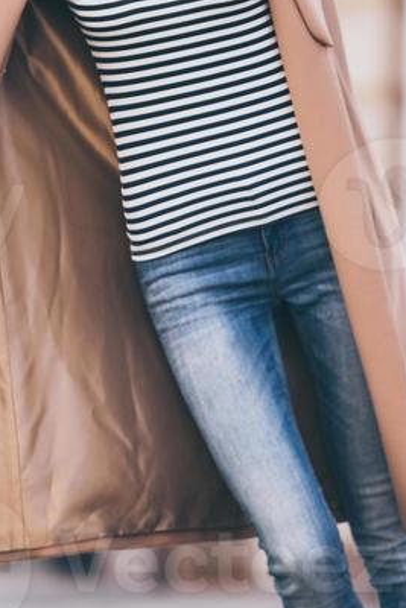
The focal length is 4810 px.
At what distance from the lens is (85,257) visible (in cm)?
805

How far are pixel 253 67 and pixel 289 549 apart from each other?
84cm

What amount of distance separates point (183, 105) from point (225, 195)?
0.18m

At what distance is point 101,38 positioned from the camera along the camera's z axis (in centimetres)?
780

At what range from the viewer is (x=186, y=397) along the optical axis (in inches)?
305

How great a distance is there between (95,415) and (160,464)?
0.45 ft

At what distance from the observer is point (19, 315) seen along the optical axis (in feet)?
26.3

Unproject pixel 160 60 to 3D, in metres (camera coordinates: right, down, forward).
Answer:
(-0.07, -0.39, 7.76)

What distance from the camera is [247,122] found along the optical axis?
7.74 metres

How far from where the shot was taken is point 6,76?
8052 mm

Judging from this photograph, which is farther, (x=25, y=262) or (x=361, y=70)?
(x=361, y=70)

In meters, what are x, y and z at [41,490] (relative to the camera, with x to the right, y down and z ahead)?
(-0.26, 0.31, 7.90)

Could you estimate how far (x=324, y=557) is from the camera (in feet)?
24.4

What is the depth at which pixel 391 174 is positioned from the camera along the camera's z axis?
27132 mm

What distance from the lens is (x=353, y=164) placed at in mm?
7735

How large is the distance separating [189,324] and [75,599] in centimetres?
2253

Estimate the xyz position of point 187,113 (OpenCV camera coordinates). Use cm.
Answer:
(-2, -31, 774)

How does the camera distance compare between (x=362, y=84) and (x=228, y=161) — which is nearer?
(x=228, y=161)

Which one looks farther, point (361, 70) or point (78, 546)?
point (361, 70)

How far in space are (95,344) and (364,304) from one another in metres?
0.62

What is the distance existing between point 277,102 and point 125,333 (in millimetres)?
540
